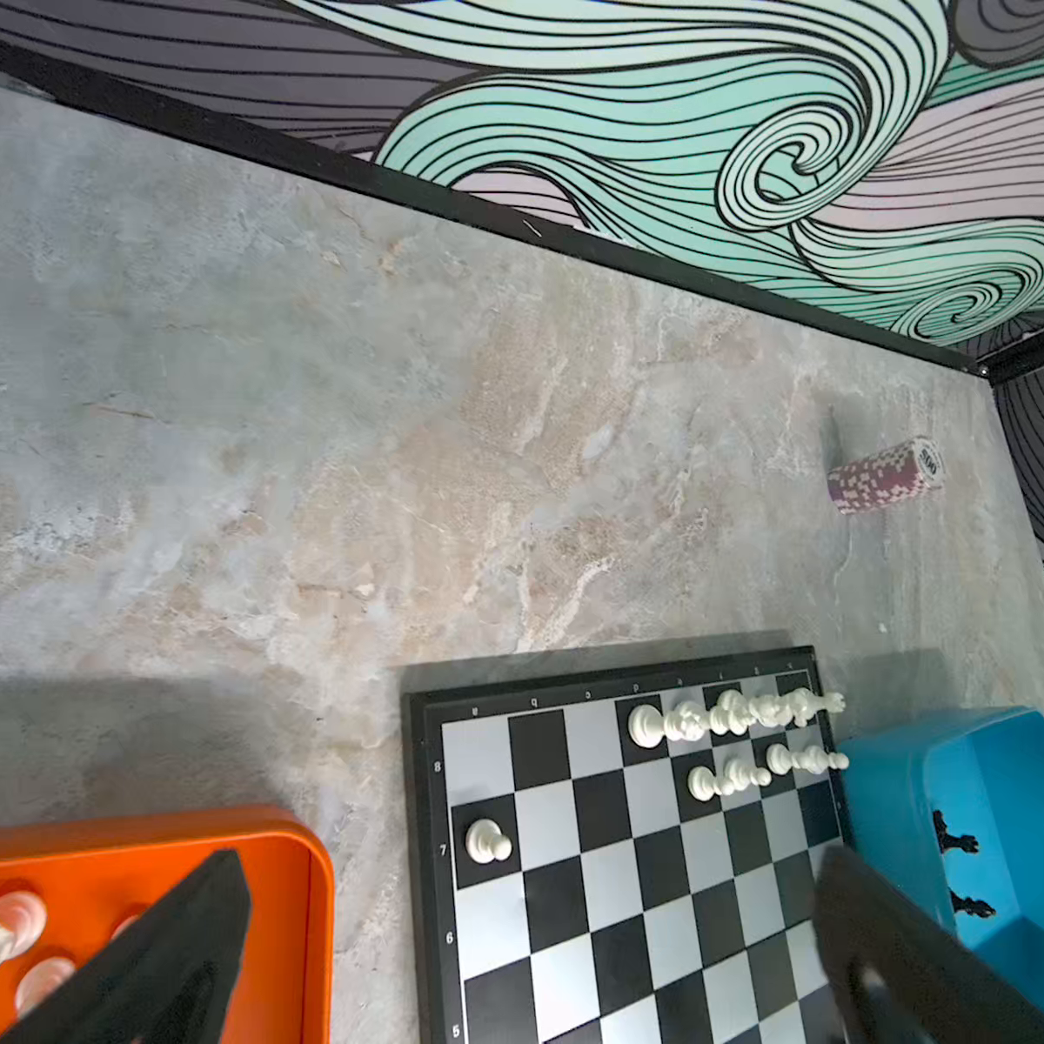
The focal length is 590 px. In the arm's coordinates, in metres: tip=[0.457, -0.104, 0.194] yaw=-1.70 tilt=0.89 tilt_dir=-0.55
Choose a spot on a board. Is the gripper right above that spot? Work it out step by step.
Board: pixel (638, 929)
Where the gripper would land: (327, 797)
Error right in the picture ≈ 0.150 m
Error up in the picture ≈ -0.061 m
Picture right, in the arm's axes = (cos(yaw), sin(yaw)) = (cos(-1.70), sin(-1.70)) = (-0.129, -0.992)
Picture up, in the arm's axes = (-sin(yaw), cos(yaw)) = (0.992, -0.129)
Move = error right × picture right + error up × picture up = 0.150 × (-0.129, -0.992) + (-0.061) × (0.992, -0.129) = (-0.080, -0.141) m
New position = tip + move = (0.457, -0.104) + (-0.080, -0.141) = (0.377, -0.245) m
Distance to move = √((-0.080)² + (-0.141)²) = 0.162 m
Lined up (within 0.02 m)? 0.162 ≥ 0.02, so no
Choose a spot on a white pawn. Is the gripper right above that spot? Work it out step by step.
White pawn: pixel (486, 842)
Where the gripper would land: (327, 797)
Error right in the picture ≈ 0.063 m
Error up in the picture ≈ -0.018 m
Picture right, in the arm's axes = (cos(yaw), sin(yaw)) = (cos(-1.70), sin(-1.70)) = (-0.129, -0.992)
Picture up, in the arm's axes = (-sin(yaw), cos(yaw)) = (0.992, -0.129)
Move = error right × picture right + error up × picture up = 0.063 × (-0.129, -0.992) + (-0.018) × (0.992, -0.129) = (-0.026, -0.060) m
New position = tip + move = (0.457, -0.104) + (-0.026, -0.060) = (0.431, -0.164) m
Distance to move = √((-0.026)² + (-0.060)²) = 0.065 m
Lined up (within 0.02 m)? 0.065 ≥ 0.02, so no
